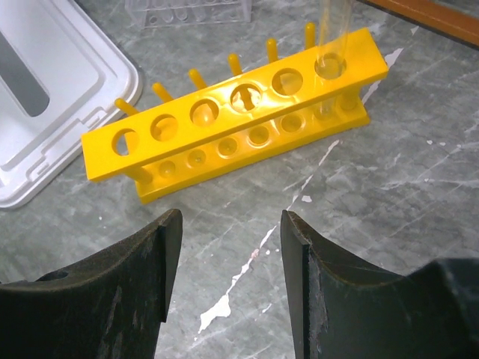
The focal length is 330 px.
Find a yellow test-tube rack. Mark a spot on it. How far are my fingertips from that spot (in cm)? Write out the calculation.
Where the fingertips would meet: pixel (230, 218), depth ≈ 14.9 cm
Yellow test-tube rack: pixel (254, 116), depth ≈ 23.0 cm
Forward = object depth - fingertip depth = 23.0 - 14.9 = 8.1 cm
Right of the fingertips ≈ 1.3 cm
Down from the fingertips ≈ -6.2 cm
Distance = √(forward² + right² + down²) = √(8.1² + 1.3² + (-6.2)²) = 10.3 cm
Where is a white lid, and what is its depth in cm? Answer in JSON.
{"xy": [26, 71], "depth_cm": 37.5}
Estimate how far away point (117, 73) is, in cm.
35.6
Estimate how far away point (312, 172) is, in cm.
30.4
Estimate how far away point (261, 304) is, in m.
0.285
